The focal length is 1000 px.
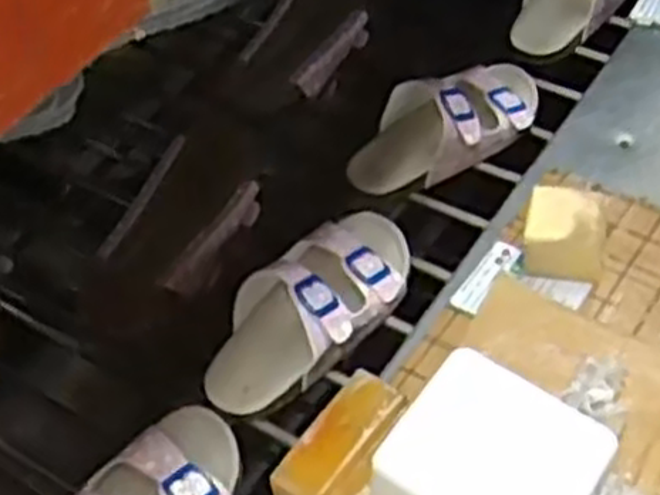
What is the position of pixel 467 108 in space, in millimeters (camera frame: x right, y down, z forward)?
(124, -125, 900)

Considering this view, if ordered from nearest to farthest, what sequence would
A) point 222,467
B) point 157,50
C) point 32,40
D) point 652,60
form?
point 32,40
point 222,467
point 652,60
point 157,50

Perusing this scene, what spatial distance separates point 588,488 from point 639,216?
318 millimetres

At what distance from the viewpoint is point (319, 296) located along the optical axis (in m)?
0.77

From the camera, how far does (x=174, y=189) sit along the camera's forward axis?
0.88m

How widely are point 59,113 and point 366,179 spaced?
1.104 ft

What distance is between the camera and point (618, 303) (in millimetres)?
736

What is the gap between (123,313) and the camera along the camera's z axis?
87.2cm

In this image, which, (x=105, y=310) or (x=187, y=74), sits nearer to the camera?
(x=105, y=310)

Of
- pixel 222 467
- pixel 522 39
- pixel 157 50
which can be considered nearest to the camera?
pixel 222 467

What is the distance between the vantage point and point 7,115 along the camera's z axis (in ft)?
1.22

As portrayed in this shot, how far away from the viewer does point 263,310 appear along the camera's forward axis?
0.79m

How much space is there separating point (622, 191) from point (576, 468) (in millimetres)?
340

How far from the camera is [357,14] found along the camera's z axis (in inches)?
41.18

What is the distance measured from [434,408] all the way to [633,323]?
23.6cm

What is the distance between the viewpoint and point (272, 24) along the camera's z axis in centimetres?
104.1

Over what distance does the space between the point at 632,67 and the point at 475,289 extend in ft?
1.04

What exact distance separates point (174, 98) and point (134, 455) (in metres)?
0.92

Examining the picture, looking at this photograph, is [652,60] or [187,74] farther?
[187,74]

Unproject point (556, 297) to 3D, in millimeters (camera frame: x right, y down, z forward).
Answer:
(171, 38, 747)

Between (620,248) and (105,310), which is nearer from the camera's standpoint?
(620,248)

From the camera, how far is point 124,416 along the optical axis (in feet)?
4.00

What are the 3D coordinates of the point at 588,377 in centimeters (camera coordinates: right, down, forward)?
(17.3, 8.7, 66.0)
